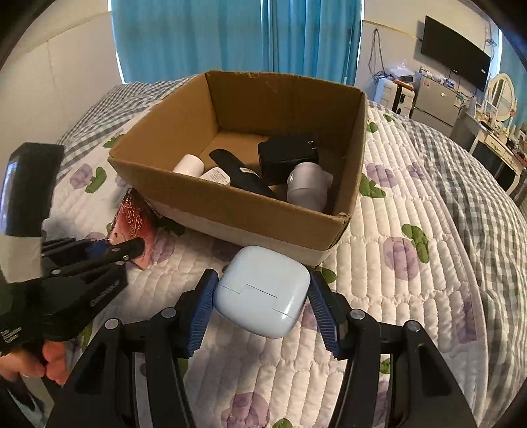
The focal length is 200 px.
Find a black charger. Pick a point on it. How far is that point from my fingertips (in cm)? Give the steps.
Where the fingertips would meet: pixel (264, 277), depth: about 12.9 cm
Black charger: pixel (280, 153), depth: about 21.3 cm
Ahead = object depth - fingertip depth = 21.3 - 12.9 = 8.4 cm
Right of the fingertips: about 1.8 cm
Down from the fingertips: about -11.0 cm
Distance = sqrt(ahead^2 + right^2 + down^2) = sqrt(8.4^2 + 1.8^2 + (-11.0)^2) = 14.0 cm
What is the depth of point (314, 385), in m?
0.121
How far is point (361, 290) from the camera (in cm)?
15.9
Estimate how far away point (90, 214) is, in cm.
20.2
